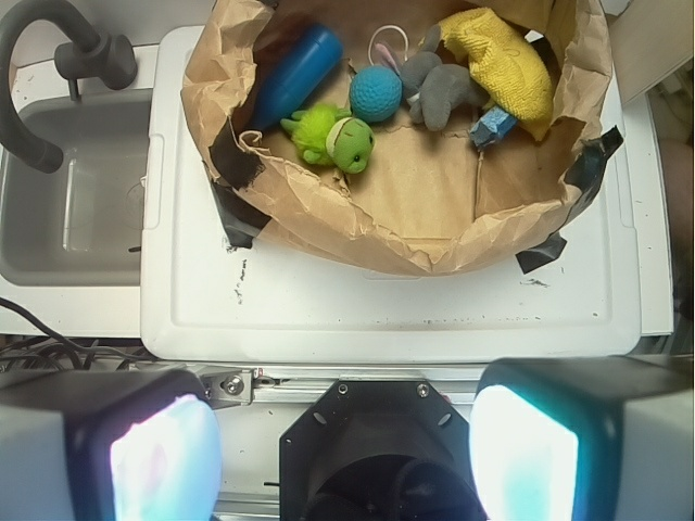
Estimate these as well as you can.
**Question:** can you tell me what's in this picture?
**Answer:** a brown paper bag holding soft toys, a blue ball and a yellow cloth sits on a white surface beside a grey sink, with gripper parts at the bottom.

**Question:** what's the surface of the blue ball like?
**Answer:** it's covered in small raised bumps.

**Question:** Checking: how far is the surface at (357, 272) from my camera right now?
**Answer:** 11.3 in

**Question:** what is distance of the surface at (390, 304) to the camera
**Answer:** 11.2 in

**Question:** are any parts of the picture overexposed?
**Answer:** yes, the two glowing areas near the bottom

